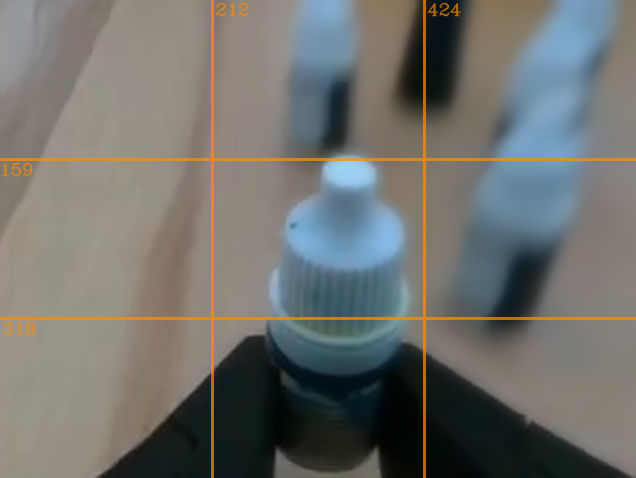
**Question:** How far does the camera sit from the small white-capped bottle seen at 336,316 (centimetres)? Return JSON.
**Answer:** {"estimate_cm": 8.4}

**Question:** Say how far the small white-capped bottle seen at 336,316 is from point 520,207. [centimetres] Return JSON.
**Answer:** {"estimate_cm": 5.9}

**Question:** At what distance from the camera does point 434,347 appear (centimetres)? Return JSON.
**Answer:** {"estimate_cm": 14.2}

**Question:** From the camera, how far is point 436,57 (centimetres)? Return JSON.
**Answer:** {"estimate_cm": 20.7}

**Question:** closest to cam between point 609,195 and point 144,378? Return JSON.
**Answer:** {"estimate": "point 144,378"}

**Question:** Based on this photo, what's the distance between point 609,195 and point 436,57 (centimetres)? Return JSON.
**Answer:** {"estimate_cm": 6.3}

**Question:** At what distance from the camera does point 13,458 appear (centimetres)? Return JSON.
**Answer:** {"estimate_cm": 11.6}

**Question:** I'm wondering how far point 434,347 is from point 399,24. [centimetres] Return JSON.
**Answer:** {"estimate_cm": 16.1}

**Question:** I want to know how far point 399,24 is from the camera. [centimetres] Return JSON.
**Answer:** {"estimate_cm": 26.4}

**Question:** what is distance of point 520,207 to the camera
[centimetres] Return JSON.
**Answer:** {"estimate_cm": 12.9}

